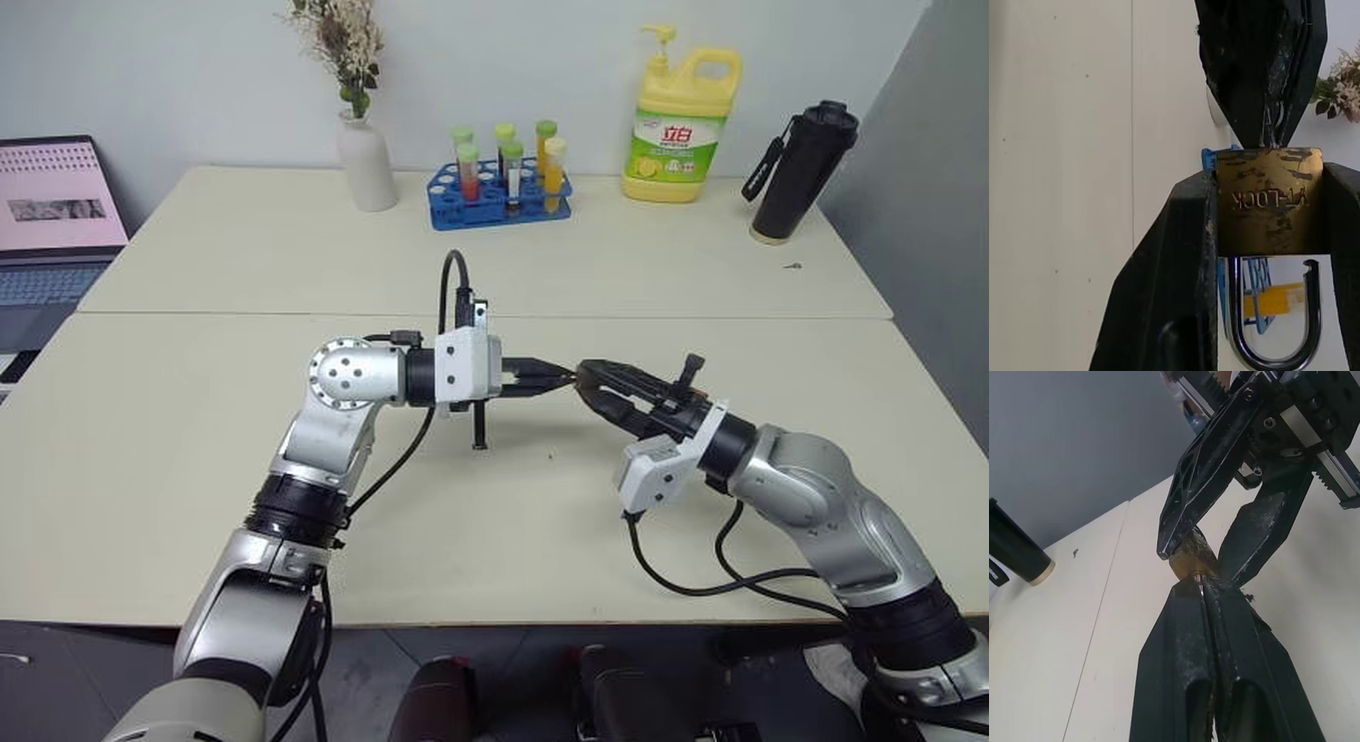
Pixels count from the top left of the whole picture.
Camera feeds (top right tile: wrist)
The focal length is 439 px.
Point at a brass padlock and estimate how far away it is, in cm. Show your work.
Pixel: (1267, 201)
Opposite edges: (1268, 150), (1272, 255)
Apparent size = sqrt((1272 - 1268)^2 + (255 - 150)^2) = 105 px
Physical size: about 2.3 cm
Distance = focal length * physical size / apparent size = 439 * 2.3 / 105 = 9.6 cm
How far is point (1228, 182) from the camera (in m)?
0.098
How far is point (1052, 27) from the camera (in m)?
0.280
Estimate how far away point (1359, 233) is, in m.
0.073
